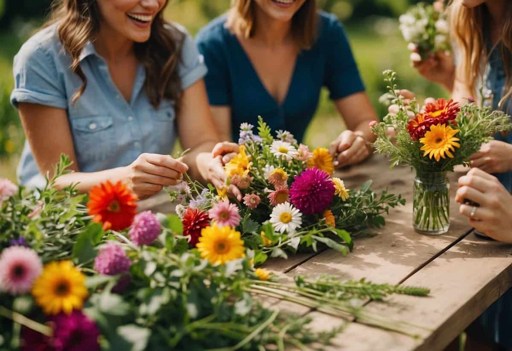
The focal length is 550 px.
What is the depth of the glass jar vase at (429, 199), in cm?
149.4
